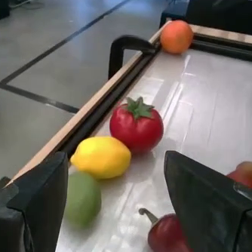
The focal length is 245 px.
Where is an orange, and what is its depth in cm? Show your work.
Pixel: (175, 37)
Opposite edges: (160, 37), (193, 37)
Size in the image = 193 - 160 = 33 px
Real size: about 7.3 cm
Distance from the camera = focal length * real size / size in the image = 245 * 7.3 / 33 = 54.2 cm
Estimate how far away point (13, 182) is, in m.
0.076
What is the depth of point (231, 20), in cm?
150.3
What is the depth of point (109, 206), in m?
0.278
